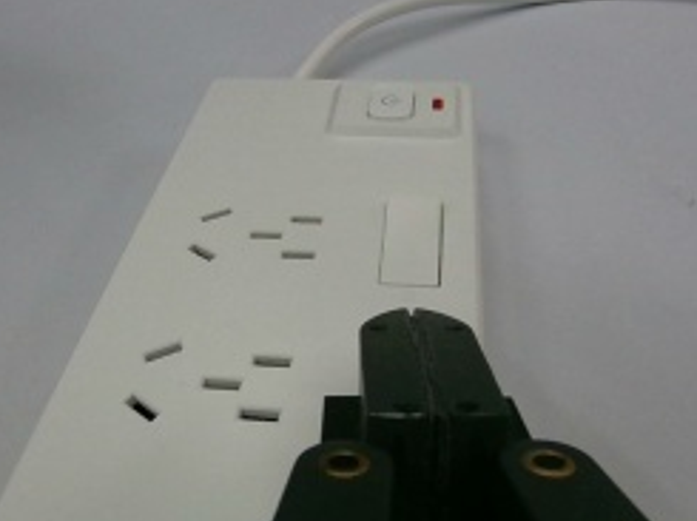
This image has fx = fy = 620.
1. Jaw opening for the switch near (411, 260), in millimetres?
A gripper closing on the switch near (411, 260) needs an opening of about 13mm.
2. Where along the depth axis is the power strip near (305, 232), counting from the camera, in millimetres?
From where the picture was taken, the power strip near (305, 232) is about 150mm away.
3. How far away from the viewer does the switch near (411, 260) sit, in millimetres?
The range from the camera to the switch near (411, 260) is 141mm.
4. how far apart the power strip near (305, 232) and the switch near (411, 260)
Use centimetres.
A straight line from the power strip near (305, 232) to the switch near (411, 260) would be 2.7cm long.
